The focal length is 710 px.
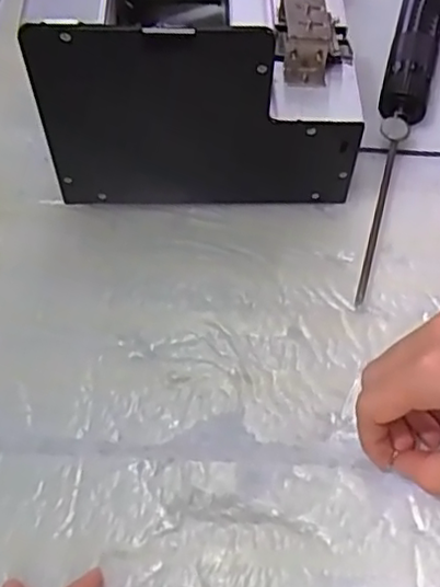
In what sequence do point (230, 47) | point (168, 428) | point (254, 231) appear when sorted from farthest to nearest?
point (254, 231), point (168, 428), point (230, 47)

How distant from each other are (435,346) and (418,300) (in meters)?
0.11

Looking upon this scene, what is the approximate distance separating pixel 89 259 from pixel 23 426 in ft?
0.35

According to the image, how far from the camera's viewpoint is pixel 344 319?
41.2 cm

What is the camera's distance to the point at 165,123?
15.57 inches

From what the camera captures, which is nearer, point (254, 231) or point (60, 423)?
point (60, 423)

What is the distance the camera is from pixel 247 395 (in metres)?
0.39

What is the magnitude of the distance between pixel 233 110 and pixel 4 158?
0.578ft

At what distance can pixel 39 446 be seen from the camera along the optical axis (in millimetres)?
381

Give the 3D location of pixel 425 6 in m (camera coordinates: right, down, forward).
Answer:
(0.150, -0.210, 0.495)

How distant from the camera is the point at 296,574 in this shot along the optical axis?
13.57 inches

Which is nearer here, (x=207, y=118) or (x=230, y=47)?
(x=230, y=47)

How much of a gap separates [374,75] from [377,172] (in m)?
0.10

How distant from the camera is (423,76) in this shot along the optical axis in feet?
1.54

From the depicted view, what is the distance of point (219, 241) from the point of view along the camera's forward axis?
44.3 centimetres

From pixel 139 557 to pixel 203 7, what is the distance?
313 mm

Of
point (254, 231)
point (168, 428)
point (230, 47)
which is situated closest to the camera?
point (230, 47)

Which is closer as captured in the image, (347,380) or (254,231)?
(347,380)

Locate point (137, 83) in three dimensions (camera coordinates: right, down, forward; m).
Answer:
(-0.044, -0.110, 0.368)

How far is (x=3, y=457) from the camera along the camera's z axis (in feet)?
1.25

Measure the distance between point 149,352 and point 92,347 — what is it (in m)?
0.03

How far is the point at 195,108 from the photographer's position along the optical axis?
38.6 centimetres

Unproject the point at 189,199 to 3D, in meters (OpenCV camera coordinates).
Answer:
(-0.019, -0.060, 0.451)
